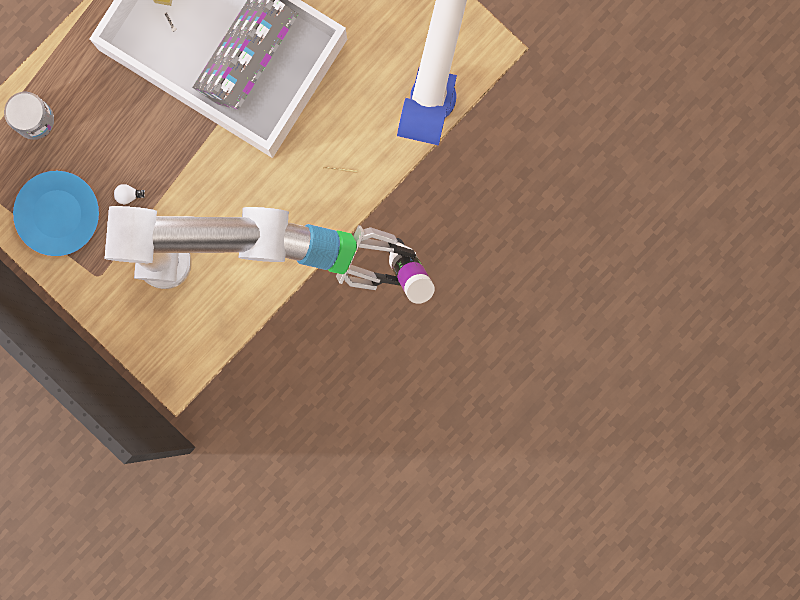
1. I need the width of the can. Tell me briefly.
Best guess: 0.10 metres.
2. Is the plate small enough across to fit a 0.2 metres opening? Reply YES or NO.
YES.
